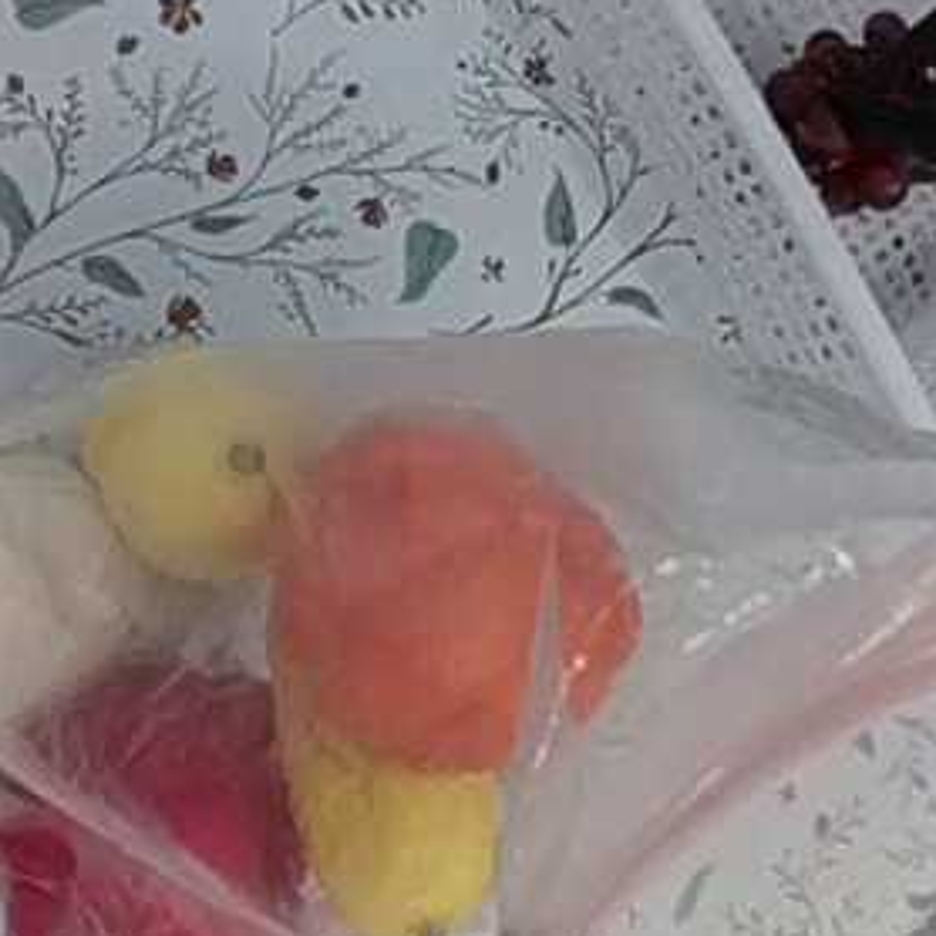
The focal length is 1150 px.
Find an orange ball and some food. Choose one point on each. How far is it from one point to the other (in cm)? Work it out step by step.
Orange ball: pixel (425, 543), depth ≈ 22.0 cm
Food: pixel (193, 449), depth ≈ 25.1 cm
Gap across the image ≈ 5.8 cm
Depth gap = 25.1 - 22.0 = 3.1 cm
Distance = sqrt(gap across the image^2 + depth gap^2) = sqrt(5.8^2 + 3.1^2) = 6.6 cm
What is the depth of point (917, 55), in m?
0.357
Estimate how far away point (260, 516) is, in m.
0.246
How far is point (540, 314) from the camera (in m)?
0.424
